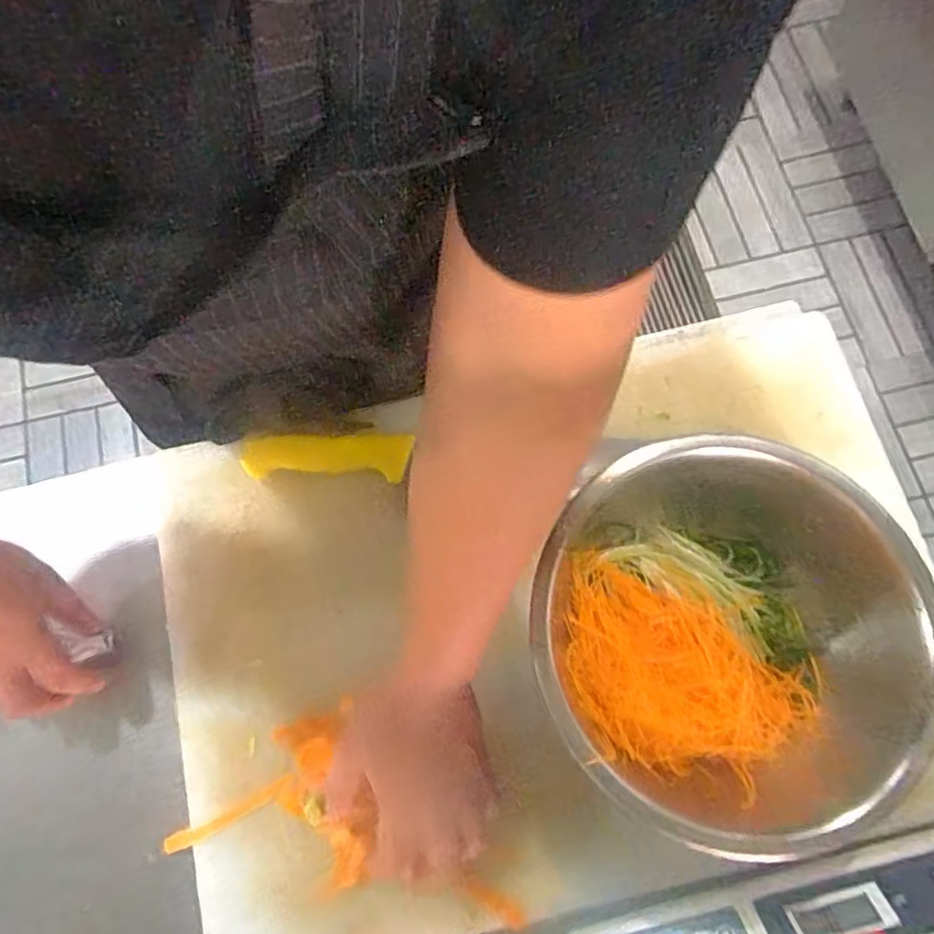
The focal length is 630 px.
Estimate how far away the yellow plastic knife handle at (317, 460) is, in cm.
52.3
